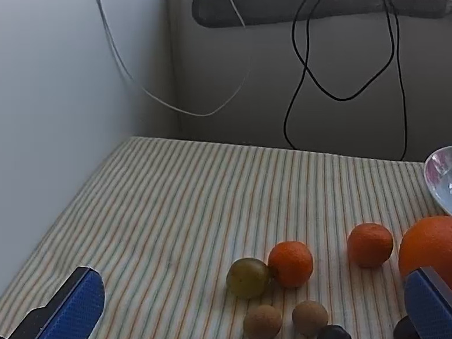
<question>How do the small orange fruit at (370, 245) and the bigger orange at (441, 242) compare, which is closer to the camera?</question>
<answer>the bigger orange</answer>
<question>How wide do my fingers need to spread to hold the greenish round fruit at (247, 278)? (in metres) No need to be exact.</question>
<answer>0.03 m</answer>
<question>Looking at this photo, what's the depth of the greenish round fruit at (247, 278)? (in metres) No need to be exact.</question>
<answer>0.26 m</answer>
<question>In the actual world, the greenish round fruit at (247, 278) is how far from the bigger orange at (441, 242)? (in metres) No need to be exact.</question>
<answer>0.15 m</answer>
